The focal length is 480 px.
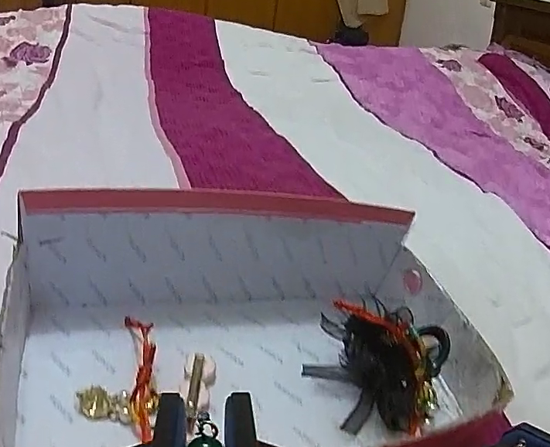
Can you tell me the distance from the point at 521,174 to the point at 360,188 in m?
0.463

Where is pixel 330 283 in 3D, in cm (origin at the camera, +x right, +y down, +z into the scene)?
(4.3, 4.5, 36.1)

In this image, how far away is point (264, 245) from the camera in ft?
1.060

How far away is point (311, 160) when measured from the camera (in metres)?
0.644

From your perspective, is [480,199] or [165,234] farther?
[480,199]

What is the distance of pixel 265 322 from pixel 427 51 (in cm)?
142.1

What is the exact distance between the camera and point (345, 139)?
76.3 centimetres

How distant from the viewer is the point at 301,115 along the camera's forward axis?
0.858 metres

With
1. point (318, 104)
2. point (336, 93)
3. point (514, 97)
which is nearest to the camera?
point (318, 104)

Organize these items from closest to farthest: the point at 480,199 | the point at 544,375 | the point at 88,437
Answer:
the point at 88,437, the point at 544,375, the point at 480,199

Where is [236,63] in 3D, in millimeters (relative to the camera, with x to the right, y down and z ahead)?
(-82, -382, 1089)

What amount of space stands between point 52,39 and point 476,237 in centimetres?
97.9

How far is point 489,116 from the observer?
1247 millimetres

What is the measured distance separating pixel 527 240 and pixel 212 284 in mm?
417

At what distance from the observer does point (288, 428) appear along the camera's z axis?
0.802 ft

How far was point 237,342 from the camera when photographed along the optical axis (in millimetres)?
300

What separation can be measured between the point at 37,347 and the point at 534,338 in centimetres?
39.2

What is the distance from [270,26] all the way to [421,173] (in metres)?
2.145

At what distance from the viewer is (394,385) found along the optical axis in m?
0.258

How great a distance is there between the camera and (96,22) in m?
1.062

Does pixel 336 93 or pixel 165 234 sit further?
pixel 336 93

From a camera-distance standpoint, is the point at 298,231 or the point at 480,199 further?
the point at 480,199

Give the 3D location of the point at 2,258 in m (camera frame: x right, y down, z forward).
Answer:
(-0.205, 0.022, 0.318)
